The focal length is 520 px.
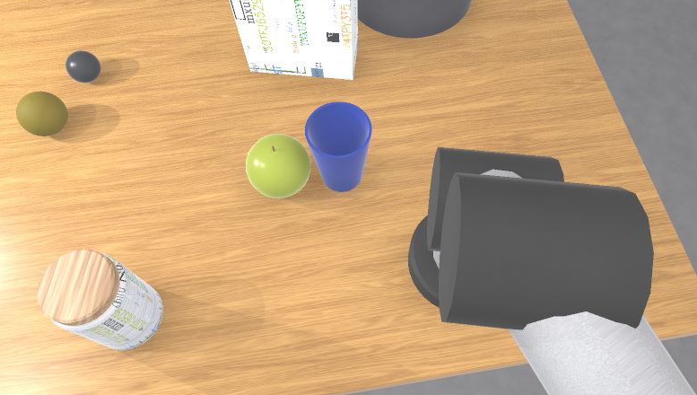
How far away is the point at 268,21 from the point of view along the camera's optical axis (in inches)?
24.79

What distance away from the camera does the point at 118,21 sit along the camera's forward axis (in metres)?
0.770

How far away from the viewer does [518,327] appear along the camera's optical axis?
0.288 m

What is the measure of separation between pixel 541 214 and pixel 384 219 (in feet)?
1.147

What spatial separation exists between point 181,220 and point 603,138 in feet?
1.770

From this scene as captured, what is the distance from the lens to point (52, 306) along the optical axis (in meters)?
0.455

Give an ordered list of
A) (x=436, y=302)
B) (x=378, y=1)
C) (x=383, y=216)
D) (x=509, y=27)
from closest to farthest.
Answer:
1. (x=436, y=302)
2. (x=383, y=216)
3. (x=378, y=1)
4. (x=509, y=27)

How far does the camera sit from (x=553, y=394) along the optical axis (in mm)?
291

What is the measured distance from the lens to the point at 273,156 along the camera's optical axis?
1.896 ft

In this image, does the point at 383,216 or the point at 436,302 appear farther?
the point at 383,216

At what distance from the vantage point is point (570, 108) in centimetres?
68.0

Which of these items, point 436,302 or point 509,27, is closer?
point 436,302

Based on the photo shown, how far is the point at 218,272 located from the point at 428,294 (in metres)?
0.239

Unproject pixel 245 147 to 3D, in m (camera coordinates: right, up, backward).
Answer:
(-0.133, 0.064, -0.667)

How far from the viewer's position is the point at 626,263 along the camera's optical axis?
262 millimetres

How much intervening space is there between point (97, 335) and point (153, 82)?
37.1 centimetres

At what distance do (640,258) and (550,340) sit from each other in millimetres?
64

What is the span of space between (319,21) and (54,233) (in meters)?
0.405

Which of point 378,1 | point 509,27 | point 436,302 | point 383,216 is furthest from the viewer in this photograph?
point 509,27

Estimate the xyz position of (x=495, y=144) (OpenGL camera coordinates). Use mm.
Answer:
(189, 69, -659)

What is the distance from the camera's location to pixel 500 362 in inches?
21.33

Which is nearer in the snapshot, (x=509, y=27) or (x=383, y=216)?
(x=383, y=216)

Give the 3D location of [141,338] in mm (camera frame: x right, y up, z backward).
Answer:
(-216, -147, -544)
